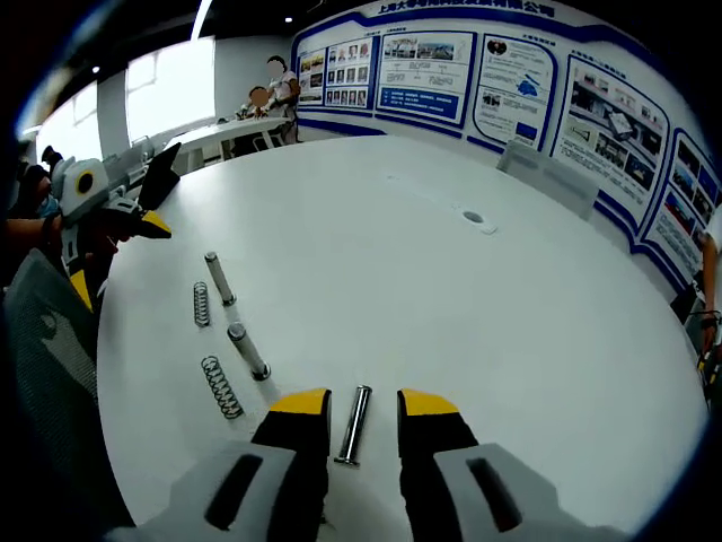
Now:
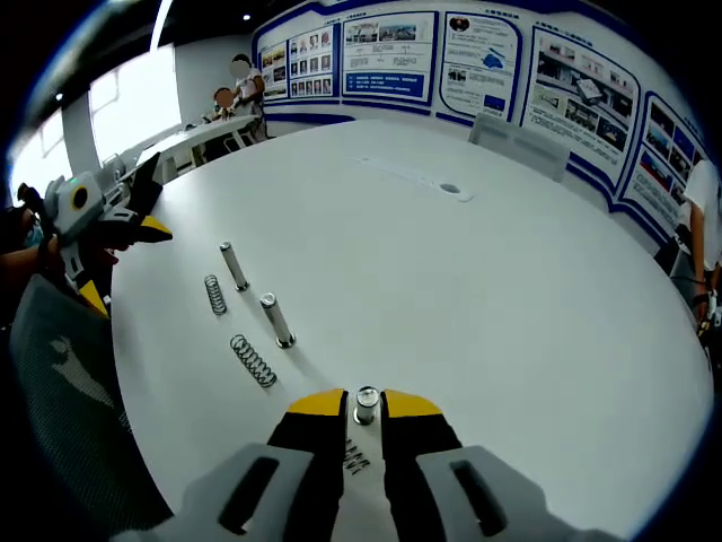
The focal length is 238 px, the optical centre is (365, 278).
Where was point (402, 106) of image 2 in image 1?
[434, 126]
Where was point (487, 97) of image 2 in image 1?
[520, 125]
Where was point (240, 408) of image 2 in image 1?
[203, 431]
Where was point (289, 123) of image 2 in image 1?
[321, 130]
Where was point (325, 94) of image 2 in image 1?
[359, 105]
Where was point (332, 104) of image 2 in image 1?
[365, 117]
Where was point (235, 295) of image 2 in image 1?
[219, 309]
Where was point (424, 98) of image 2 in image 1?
[457, 120]
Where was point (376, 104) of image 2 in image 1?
[408, 121]
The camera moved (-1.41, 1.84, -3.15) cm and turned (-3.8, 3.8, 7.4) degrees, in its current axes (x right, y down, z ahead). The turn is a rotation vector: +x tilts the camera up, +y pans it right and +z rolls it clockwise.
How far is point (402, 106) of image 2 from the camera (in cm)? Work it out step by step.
Same point in image 1: (434, 126)
Lens distortion: too large to triangulate
Estimated depth ≈ 190.3 cm
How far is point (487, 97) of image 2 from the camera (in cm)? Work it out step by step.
Same point in image 1: (520, 125)
Lens distortion: too large to triangulate
Estimated depth ≈ 133.1 cm
